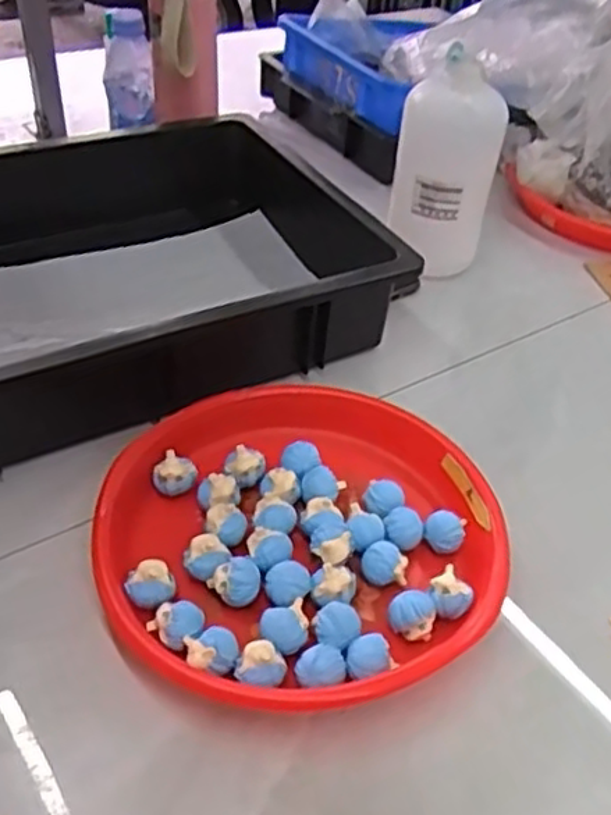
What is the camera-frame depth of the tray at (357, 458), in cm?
52.9
